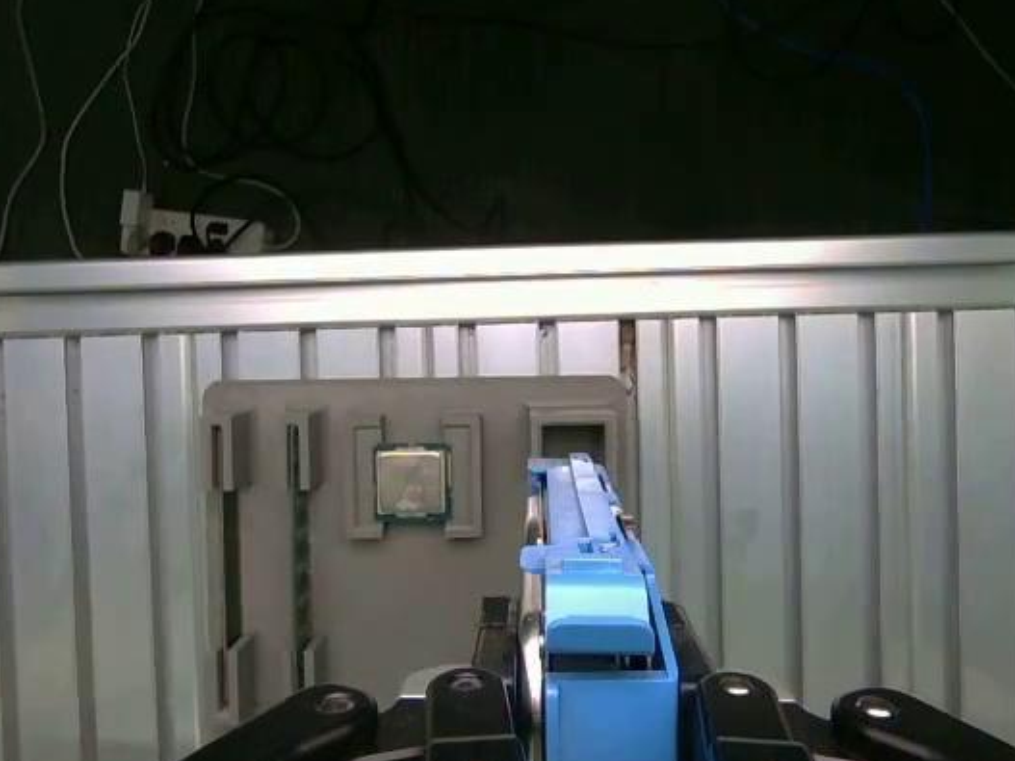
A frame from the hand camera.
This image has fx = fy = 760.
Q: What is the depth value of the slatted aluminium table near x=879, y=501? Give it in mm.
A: Roughly 378 mm
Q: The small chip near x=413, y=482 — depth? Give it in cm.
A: Roughly 36 cm
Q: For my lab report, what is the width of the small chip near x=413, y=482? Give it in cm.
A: Roughly 4 cm
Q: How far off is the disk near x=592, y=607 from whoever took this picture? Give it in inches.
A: Roughly 5 in
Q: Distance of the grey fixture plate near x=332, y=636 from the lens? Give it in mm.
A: Roughly 369 mm
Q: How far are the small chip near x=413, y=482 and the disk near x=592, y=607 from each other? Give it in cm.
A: Roughly 25 cm
